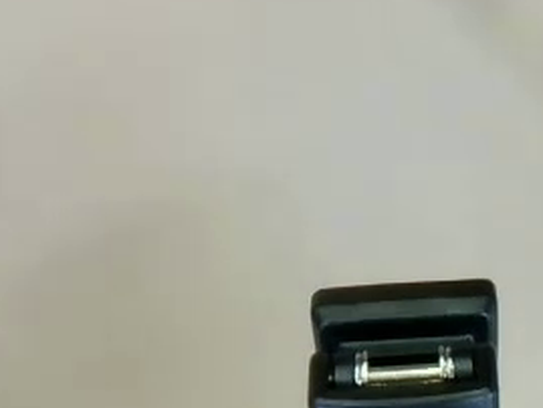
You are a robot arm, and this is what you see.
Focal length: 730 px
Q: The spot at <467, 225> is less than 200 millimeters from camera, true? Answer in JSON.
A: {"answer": false}
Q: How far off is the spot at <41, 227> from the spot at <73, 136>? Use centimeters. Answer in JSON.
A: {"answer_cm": 4.4}
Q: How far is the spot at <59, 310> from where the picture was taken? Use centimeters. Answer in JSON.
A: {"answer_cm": 33.7}
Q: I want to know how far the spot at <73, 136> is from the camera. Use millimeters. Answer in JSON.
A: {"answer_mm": 330}
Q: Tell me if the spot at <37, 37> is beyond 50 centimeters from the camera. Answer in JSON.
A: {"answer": false}
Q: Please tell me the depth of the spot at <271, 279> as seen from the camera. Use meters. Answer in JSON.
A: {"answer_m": 0.348}
